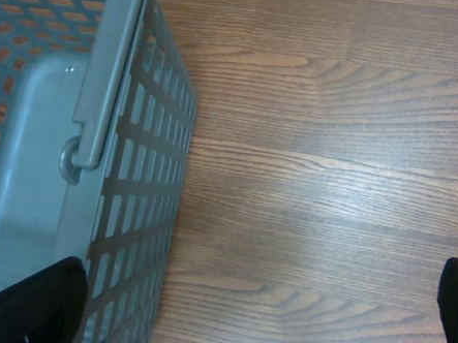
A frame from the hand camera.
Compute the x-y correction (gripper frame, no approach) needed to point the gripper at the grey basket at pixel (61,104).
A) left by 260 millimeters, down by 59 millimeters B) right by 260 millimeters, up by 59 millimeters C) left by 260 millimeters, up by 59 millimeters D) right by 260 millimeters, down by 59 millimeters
A) left by 260 millimeters, down by 59 millimeters

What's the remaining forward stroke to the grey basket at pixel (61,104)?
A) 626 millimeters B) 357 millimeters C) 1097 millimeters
B) 357 millimeters

